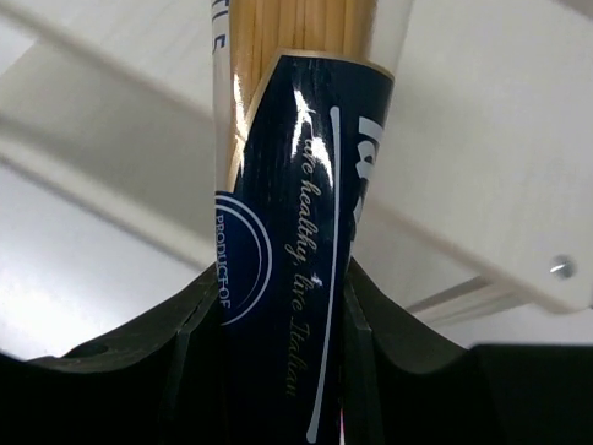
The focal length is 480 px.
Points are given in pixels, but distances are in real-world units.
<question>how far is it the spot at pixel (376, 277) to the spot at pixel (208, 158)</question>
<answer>22.4 cm</answer>
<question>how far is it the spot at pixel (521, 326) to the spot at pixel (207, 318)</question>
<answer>61.2 cm</answer>
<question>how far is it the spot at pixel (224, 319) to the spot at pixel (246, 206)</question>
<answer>2.4 cm</answer>
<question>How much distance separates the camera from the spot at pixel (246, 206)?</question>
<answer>10.3 cm</answer>
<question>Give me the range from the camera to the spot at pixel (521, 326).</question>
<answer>61.1 cm</answer>
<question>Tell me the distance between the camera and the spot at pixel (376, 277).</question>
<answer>51.9 cm</answer>
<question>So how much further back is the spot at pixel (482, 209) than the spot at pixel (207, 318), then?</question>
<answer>14.3 cm</answer>
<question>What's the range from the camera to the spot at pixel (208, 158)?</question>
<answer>52.9 cm</answer>
